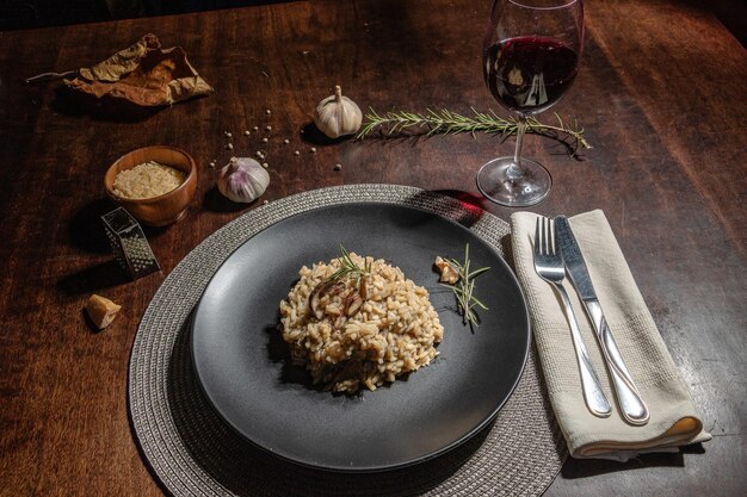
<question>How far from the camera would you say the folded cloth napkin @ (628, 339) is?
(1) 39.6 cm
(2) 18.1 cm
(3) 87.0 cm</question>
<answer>(3)</answer>
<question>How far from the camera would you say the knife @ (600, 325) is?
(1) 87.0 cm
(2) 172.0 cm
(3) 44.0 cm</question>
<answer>(1)</answer>
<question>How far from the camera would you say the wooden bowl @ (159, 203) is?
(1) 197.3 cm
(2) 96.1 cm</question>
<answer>(2)</answer>
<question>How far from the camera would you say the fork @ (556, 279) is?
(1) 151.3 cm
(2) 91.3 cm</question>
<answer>(2)</answer>
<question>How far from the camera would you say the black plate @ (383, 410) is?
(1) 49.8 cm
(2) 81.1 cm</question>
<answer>(2)</answer>
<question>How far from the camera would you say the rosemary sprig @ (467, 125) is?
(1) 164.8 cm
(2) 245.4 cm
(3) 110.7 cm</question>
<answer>(3)</answer>
